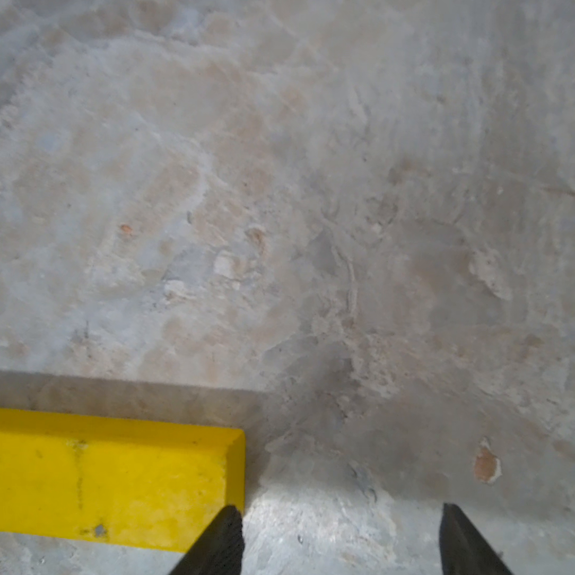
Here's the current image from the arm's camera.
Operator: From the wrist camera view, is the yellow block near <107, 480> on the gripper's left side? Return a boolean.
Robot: True
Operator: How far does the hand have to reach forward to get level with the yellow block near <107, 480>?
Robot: 0.3 in.
